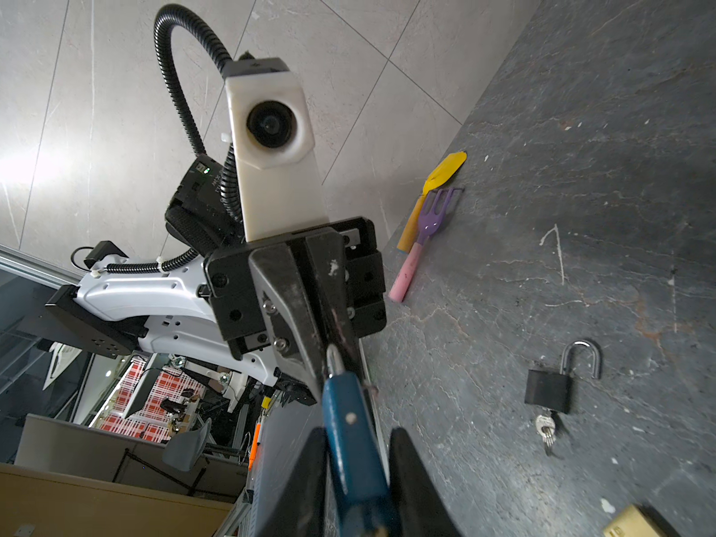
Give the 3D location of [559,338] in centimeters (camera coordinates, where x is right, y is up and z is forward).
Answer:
(18.1, -5.9, 26.9)

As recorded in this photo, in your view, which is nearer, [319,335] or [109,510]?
[319,335]

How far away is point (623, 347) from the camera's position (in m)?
0.227

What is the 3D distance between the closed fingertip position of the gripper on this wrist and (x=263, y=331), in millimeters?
101

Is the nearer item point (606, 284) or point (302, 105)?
point (302, 105)

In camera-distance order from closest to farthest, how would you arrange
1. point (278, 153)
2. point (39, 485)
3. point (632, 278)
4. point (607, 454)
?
point (278, 153)
point (607, 454)
point (632, 278)
point (39, 485)

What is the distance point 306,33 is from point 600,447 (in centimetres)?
70.1

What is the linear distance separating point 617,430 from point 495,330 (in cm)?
13.3

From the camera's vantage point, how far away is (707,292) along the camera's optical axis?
0.199m

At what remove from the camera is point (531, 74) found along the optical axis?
46.5cm

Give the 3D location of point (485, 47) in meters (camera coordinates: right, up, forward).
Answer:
(0.266, 0.431, 0.625)

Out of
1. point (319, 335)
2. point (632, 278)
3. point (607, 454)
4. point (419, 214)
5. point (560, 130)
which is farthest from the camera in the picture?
point (419, 214)

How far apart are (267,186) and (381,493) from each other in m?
0.129

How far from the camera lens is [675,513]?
0.570 ft

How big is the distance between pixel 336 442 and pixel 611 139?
1.263 feet

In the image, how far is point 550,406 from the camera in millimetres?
243

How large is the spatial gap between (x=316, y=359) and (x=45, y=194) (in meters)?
0.823

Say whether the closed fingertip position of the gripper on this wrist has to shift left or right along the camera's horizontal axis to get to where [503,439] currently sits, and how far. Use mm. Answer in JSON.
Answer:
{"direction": "right", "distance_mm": 135}

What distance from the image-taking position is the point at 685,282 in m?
0.211

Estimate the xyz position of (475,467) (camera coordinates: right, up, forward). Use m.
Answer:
(0.113, -0.180, 0.288)

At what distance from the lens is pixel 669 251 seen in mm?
225

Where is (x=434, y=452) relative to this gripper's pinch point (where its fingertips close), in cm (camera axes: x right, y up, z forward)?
(8.6, -14.3, 24.3)

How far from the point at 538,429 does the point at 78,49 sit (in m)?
0.856

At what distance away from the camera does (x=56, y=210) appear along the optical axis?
0.631 m

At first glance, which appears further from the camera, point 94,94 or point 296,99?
point 94,94

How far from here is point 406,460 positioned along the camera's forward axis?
7.7 centimetres

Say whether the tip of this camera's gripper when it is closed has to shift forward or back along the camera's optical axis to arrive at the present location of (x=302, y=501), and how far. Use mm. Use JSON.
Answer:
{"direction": "back", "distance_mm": 29}
